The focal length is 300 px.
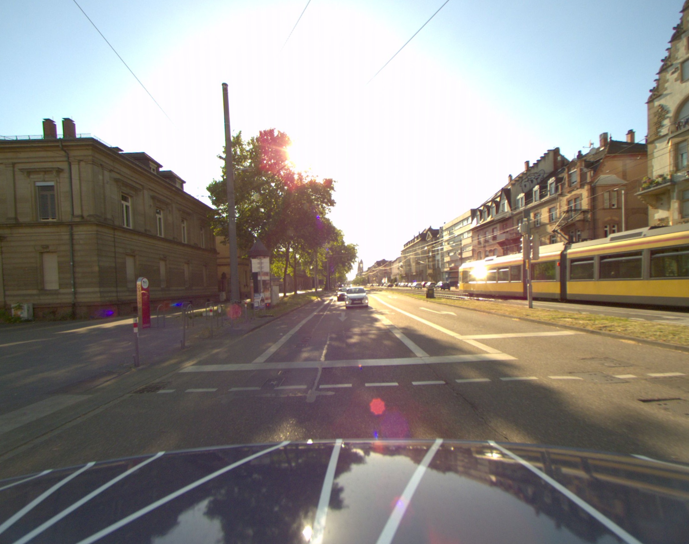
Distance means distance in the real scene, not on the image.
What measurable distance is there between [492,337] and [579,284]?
10684 mm

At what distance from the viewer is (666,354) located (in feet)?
18.9

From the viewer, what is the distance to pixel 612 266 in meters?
13.8

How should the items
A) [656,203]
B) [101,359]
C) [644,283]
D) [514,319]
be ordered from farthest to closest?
[656,203] > [644,283] > [514,319] > [101,359]

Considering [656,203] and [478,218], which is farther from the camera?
[478,218]

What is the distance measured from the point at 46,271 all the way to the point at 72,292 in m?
2.27

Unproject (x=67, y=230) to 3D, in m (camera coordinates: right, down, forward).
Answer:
(-15.24, -2.24, 16.22)

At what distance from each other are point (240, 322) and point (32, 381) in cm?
762

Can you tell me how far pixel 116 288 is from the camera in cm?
1739

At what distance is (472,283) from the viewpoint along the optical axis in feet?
92.4

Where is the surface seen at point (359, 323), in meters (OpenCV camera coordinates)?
(0.65, 2.29, 12.91)

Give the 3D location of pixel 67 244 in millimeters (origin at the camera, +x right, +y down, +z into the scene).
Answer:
(-15218, -1485, 16151)

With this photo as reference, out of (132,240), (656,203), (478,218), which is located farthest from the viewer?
(478,218)

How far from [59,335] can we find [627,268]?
26129 millimetres

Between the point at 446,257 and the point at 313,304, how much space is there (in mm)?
56417

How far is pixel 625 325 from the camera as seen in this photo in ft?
28.0

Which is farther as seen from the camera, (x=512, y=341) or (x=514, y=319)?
(x=514, y=319)

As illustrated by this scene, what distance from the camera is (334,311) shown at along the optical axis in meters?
19.9

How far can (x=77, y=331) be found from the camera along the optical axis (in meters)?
12.1

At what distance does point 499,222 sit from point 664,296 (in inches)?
1688

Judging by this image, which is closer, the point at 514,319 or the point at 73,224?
the point at 514,319

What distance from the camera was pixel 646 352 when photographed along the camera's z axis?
6166 mm

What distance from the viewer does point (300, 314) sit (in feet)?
60.3
